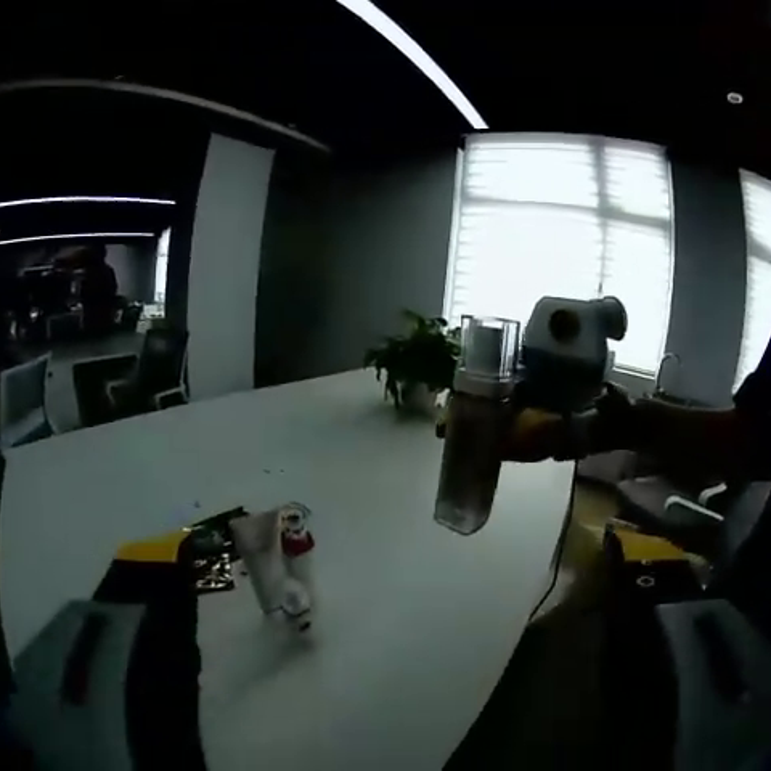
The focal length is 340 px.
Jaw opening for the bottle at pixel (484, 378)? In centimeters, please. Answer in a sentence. To grasp the bottle at pixel (484, 378), the gripper must open about 3.2 cm.
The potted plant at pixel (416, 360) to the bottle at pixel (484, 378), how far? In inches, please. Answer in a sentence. The distance from the potted plant at pixel (416, 360) to the bottle at pixel (484, 378) is 38.9 in.
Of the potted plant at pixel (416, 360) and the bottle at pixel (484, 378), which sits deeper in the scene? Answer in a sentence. Of the two, the potted plant at pixel (416, 360) and the bottle at pixel (484, 378), the farther is the potted plant.
